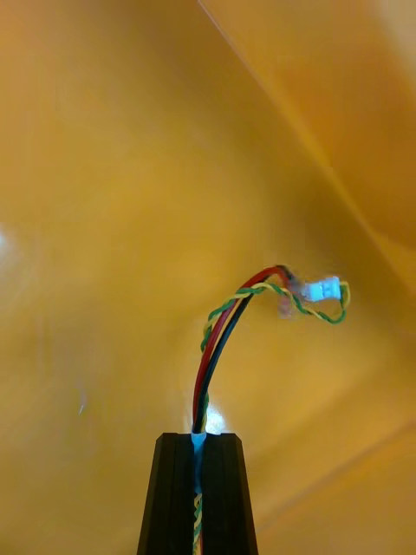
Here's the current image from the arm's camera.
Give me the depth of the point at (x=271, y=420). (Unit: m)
0.173 metres
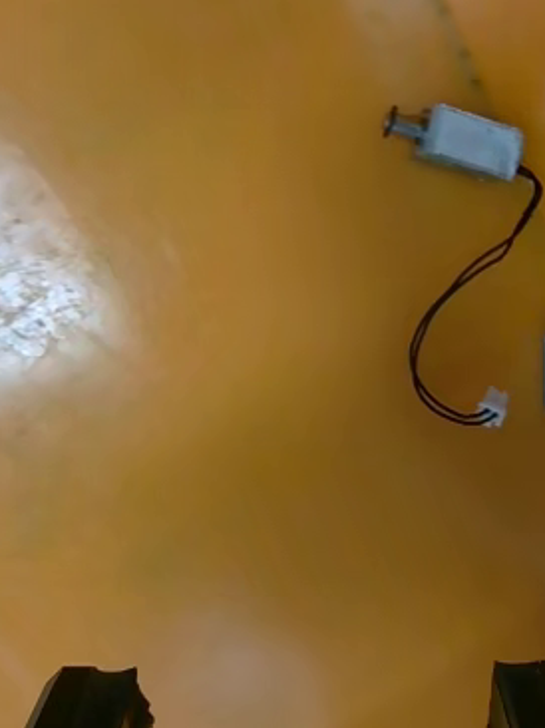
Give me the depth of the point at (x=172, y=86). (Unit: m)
0.157 metres
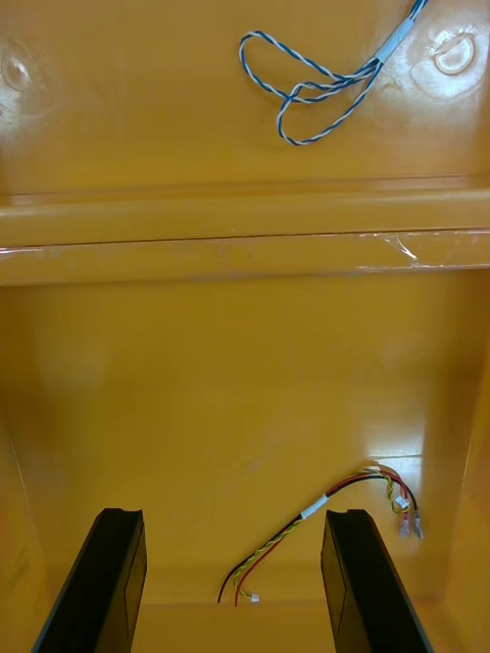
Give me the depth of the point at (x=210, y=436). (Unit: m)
0.260 metres
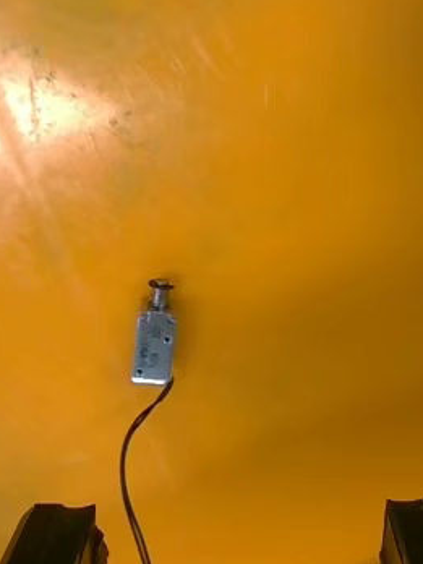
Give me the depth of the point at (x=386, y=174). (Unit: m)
0.168 metres
